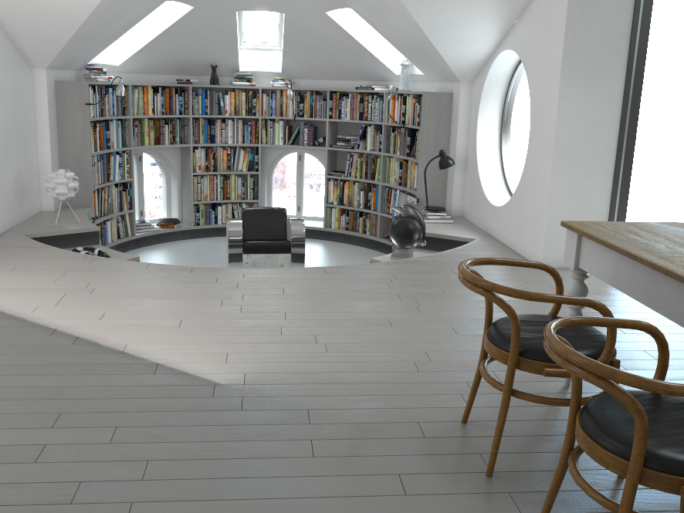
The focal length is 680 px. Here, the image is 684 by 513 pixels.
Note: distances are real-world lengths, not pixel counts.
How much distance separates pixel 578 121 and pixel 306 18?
158 inches

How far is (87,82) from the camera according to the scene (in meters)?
7.20

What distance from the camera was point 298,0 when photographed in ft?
25.7

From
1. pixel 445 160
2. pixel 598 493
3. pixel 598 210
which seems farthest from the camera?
pixel 445 160

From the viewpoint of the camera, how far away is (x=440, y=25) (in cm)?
615

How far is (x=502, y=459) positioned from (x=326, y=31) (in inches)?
262

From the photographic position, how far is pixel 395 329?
4.02 meters

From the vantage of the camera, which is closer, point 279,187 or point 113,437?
point 113,437

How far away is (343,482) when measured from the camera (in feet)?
8.06

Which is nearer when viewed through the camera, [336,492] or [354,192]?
[336,492]

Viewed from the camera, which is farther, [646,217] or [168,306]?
[646,217]

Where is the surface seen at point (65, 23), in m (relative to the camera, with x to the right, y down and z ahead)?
(-2.46, -2.07, 5.99)

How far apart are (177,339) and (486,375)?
5.98 ft

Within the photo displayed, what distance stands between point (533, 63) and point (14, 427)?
4.77 metres

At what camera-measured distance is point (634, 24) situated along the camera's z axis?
17.0ft

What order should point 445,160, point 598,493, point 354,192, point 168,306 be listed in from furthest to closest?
point 354,192 > point 445,160 > point 168,306 > point 598,493

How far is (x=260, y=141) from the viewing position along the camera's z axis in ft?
30.5

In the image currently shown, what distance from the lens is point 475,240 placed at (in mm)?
6518

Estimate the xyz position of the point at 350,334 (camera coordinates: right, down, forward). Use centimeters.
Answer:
(5, 44, 392)

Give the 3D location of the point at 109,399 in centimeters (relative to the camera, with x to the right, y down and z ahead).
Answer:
(-102, 63, 301)

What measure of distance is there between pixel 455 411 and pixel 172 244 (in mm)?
6511

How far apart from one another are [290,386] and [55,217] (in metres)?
4.64

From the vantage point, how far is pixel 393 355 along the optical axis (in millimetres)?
3639
